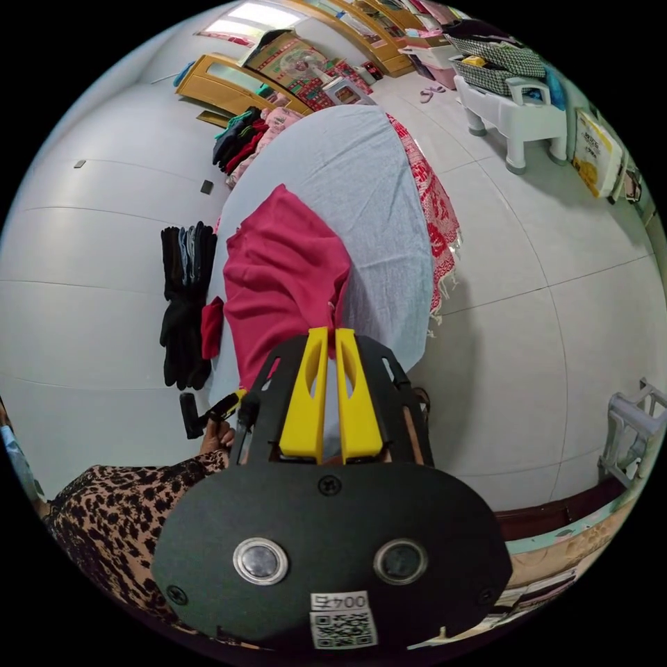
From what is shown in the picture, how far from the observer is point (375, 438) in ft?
0.206

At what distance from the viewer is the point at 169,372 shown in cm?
83.0

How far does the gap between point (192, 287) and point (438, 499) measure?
48.22 inches

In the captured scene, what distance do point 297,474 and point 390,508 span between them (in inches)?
1.11

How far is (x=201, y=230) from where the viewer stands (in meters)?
0.915

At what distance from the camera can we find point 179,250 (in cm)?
83.9

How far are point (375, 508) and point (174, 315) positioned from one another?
3.758 feet

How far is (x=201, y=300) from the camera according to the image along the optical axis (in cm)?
93.7

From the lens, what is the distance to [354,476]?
0.047m

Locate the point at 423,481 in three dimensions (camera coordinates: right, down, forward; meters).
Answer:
(0.027, 0.041, 0.044)

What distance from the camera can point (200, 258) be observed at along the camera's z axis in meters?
0.894

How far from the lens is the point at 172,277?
31.91 inches

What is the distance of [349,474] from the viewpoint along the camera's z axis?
0.048m

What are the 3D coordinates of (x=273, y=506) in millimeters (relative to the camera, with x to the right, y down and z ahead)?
(-16, 45, 39)

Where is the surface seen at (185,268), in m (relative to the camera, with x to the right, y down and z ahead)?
(-0.808, -0.400, 0.842)
